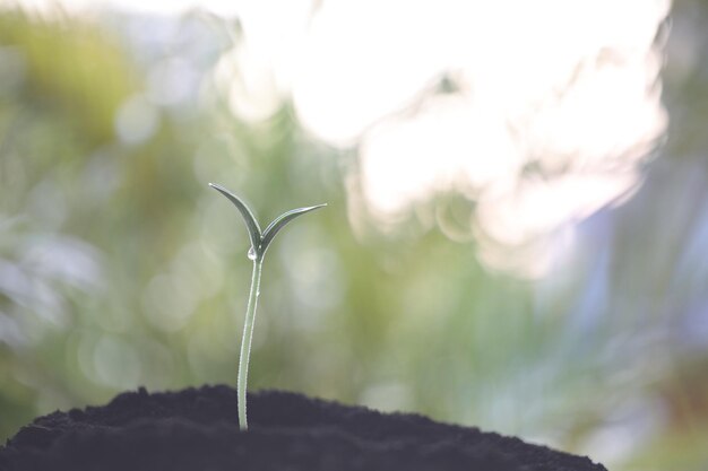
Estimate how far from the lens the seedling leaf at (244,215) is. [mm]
~330 mm
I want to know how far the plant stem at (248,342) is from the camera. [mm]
~323 mm
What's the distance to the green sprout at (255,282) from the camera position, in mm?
~318 mm
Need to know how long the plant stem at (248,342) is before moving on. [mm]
~44 mm
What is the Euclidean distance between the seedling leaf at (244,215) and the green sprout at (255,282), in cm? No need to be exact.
~2 cm
